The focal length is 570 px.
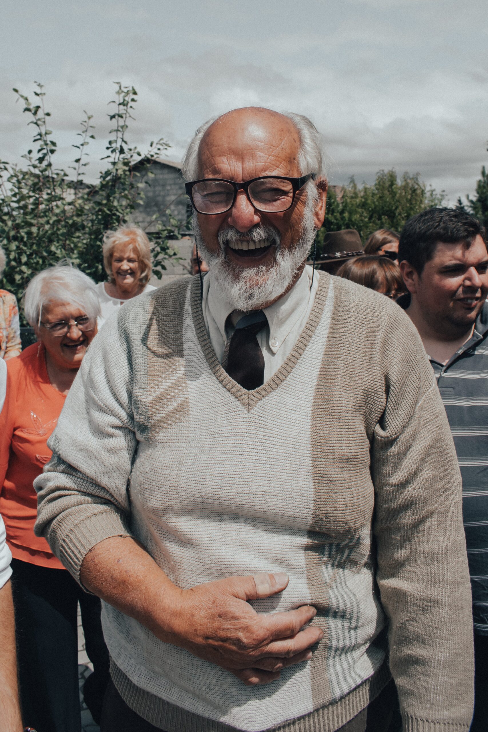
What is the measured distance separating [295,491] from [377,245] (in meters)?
3.59

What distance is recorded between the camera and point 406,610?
1369 millimetres

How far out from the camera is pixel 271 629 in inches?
49.7

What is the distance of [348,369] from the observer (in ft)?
4.46

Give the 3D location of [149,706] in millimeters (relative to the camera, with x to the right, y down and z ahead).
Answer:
(-235, 846, 1408)

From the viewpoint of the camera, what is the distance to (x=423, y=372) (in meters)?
1.41

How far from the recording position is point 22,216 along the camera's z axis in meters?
5.71

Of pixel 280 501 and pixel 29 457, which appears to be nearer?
pixel 280 501

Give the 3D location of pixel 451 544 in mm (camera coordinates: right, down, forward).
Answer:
(498, 428, 1359)

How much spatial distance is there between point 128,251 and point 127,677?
3.47 m

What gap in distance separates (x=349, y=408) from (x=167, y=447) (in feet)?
1.46

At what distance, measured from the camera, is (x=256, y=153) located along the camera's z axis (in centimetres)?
136

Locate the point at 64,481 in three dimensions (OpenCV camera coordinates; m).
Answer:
(-0.45, 0.29, 1.43)

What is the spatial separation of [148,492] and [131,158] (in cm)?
503

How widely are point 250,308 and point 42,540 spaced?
1.51 meters

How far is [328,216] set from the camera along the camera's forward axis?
28828 millimetres

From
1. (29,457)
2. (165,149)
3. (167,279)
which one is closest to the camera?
(29,457)

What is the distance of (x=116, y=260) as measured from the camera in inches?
176

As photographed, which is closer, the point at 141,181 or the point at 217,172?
the point at 217,172

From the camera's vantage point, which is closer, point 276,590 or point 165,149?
point 276,590

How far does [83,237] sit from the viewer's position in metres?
5.96

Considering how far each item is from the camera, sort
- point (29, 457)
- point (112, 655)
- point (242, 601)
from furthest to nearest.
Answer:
point (29, 457) → point (112, 655) → point (242, 601)

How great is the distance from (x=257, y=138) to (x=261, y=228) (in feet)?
0.69
